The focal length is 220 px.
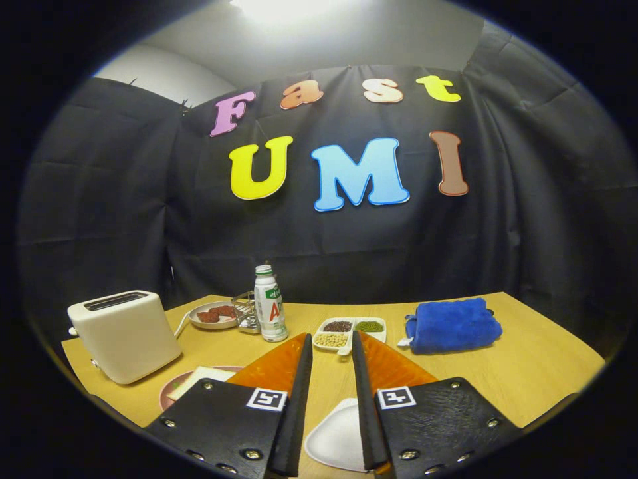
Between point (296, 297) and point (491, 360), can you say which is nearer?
point (491, 360)

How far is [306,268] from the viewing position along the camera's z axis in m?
0.830

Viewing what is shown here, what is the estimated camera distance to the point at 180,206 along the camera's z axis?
1026 mm

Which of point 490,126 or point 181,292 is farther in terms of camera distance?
point 181,292

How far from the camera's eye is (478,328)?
29.8 cm

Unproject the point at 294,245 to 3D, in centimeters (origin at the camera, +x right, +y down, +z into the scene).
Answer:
(-9.8, 2.5, 85.1)

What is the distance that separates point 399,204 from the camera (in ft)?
2.449

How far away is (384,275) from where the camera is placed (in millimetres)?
754

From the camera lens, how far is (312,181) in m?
0.845

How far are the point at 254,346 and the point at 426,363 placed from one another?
38.7 centimetres

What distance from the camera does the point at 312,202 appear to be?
84.0 cm

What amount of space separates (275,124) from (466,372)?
122.5 cm

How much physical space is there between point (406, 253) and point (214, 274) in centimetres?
86.0

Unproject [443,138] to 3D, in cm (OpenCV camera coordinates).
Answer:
(49.6, -48.6, 69.0)

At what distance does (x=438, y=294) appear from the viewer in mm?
701

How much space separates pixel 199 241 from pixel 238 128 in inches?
27.85
